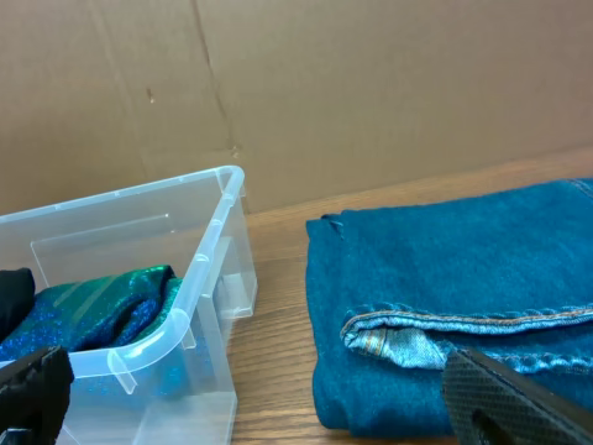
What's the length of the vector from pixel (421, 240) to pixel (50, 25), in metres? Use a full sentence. From pixel (421, 240) to pixel (50, 25) it is 0.563 metres.
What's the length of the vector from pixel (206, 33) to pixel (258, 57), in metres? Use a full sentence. From pixel (206, 33) to pixel (258, 57) it is 0.078 metres.
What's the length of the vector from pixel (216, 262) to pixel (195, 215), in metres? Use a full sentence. From pixel (216, 262) to pixel (195, 215) it is 0.172 metres.
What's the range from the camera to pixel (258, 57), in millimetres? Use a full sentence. The camera sees pixel (258, 57) at a depth of 553 millimetres.
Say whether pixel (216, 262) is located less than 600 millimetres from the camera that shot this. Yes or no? yes
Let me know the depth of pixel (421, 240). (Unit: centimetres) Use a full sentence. Relative to the camera, pixel (421, 240) sits at a depth of 37.6 centimetres.
